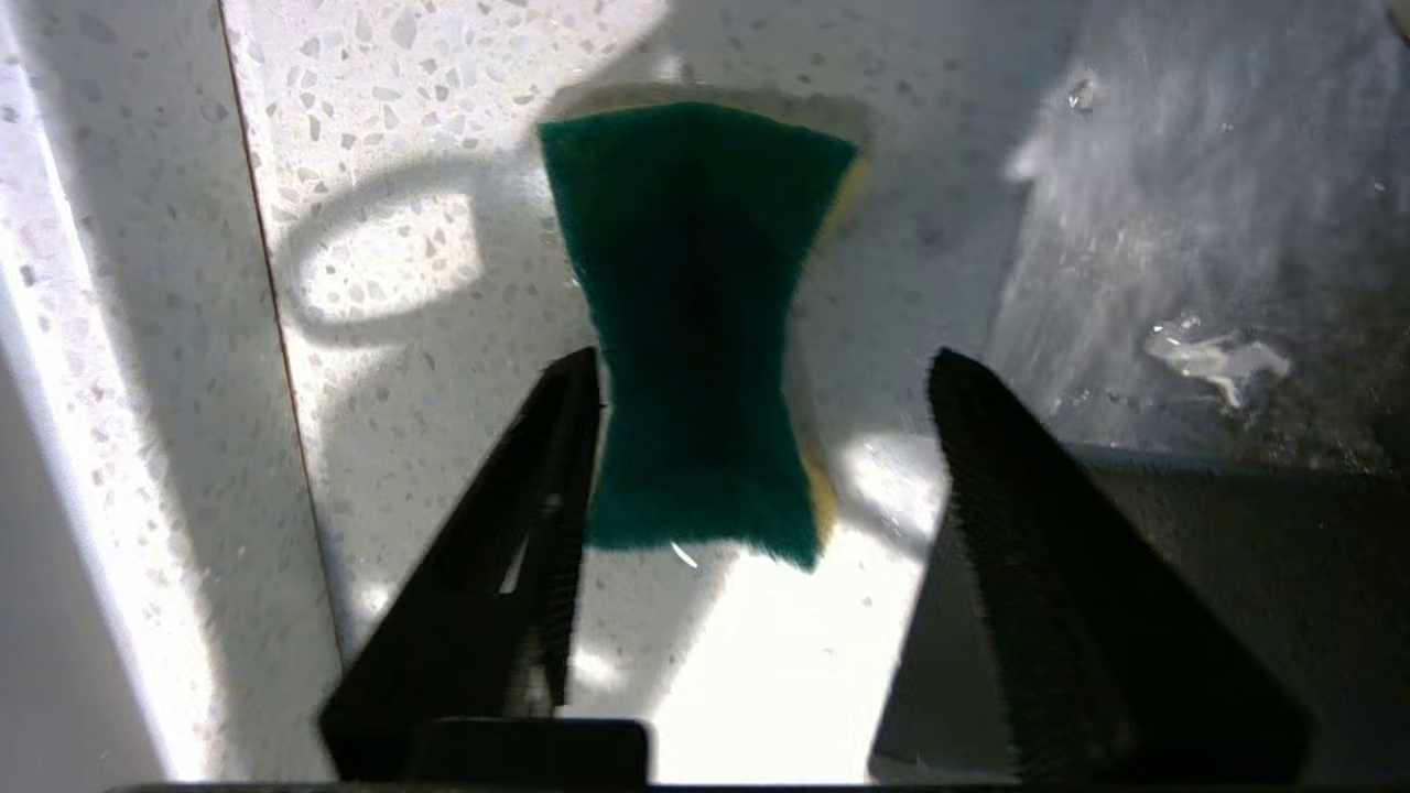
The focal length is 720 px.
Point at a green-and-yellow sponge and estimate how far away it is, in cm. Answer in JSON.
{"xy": [694, 319], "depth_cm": 14.0}
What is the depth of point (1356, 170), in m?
0.319
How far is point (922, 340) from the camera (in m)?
0.152
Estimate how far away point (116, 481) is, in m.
0.130
